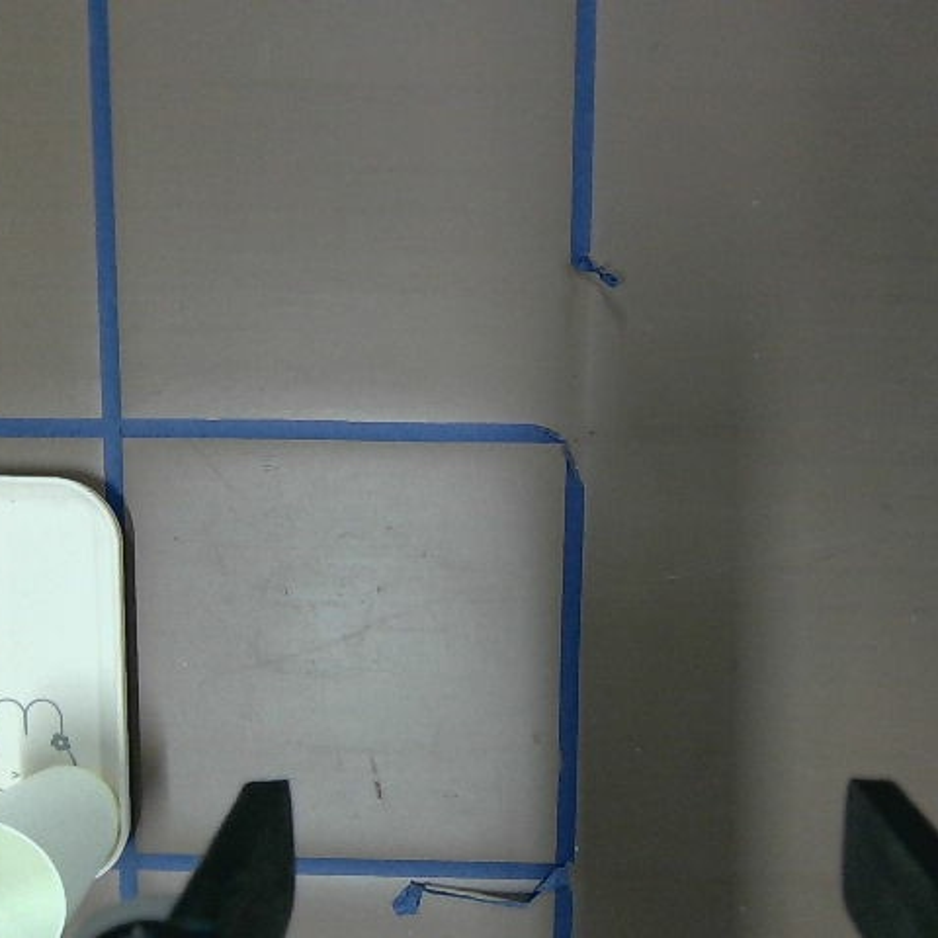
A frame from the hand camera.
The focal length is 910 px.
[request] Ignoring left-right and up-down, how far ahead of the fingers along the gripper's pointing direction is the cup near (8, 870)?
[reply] 29.1cm
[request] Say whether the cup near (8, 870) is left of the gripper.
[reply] yes
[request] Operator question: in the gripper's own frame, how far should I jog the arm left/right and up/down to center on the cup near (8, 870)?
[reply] left: 27.6cm, down: 18.5cm
